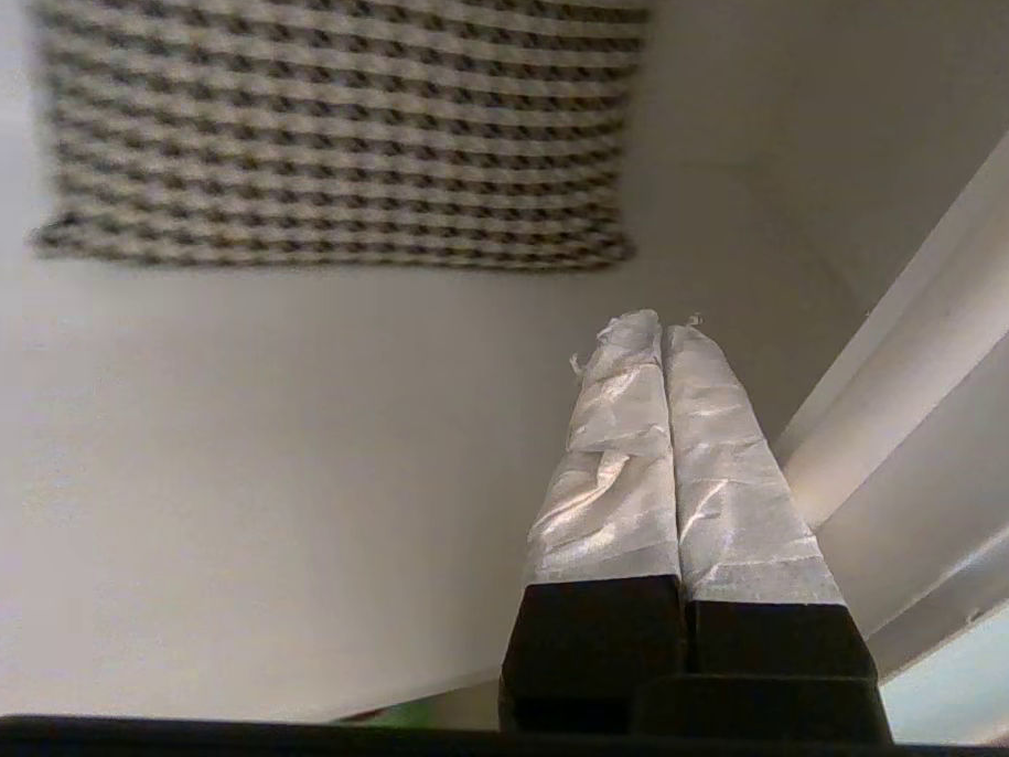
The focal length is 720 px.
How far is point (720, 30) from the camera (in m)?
0.791
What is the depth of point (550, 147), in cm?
63.3
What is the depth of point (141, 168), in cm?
53.6
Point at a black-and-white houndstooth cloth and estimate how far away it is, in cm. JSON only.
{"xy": [344, 117], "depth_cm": 56.3}
